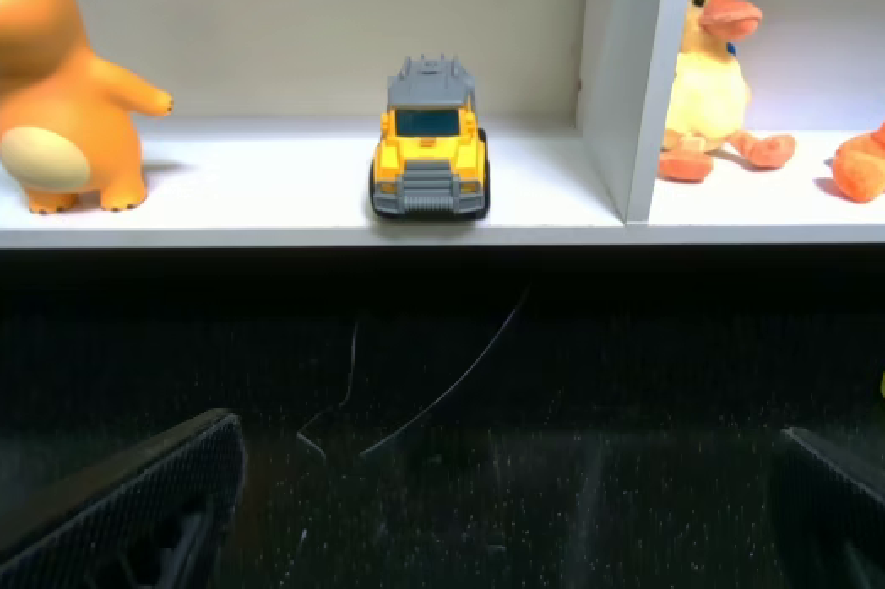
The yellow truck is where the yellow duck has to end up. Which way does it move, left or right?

Left.

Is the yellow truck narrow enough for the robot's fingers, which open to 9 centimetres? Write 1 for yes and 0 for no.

1

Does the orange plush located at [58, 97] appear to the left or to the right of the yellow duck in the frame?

Left.

